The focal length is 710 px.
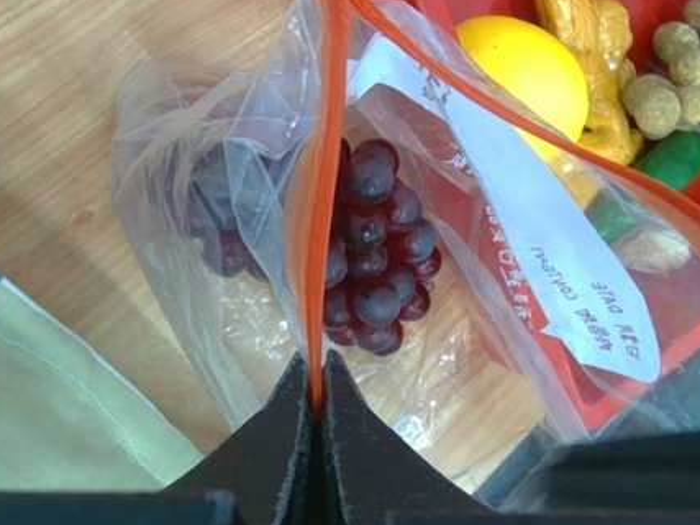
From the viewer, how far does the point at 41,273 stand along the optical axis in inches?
11.67

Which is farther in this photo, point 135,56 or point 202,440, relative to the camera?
point 202,440

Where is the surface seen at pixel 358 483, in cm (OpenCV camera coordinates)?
(0.1, 2.5, 8.1)

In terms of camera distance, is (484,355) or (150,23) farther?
(484,355)

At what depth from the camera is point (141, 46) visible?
12.01 inches

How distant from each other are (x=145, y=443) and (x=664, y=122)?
297 millimetres

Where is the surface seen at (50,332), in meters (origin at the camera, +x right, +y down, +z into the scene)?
(-0.104, 0.024, 0.240)

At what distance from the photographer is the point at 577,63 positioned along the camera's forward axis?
340mm

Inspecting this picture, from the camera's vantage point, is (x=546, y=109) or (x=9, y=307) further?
(x=546, y=109)

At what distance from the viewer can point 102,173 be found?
0.303 meters

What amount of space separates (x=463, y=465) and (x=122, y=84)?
10.89 inches

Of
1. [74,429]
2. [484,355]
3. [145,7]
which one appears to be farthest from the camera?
[484,355]

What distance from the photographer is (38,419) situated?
0.214 meters

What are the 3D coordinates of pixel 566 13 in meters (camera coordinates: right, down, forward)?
(0.110, -0.126, 0.365)

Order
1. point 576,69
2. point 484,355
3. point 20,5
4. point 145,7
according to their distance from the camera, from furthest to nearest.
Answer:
point 484,355 > point 576,69 > point 145,7 > point 20,5

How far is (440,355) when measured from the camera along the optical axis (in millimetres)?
393

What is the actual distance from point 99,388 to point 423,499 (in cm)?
19.6

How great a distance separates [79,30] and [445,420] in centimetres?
27.3

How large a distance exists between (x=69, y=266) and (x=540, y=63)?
0.740 feet

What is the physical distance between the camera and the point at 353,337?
322 millimetres

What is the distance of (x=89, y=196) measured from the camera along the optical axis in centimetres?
30.2

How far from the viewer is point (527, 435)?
42.9cm

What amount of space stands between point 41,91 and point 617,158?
297 millimetres
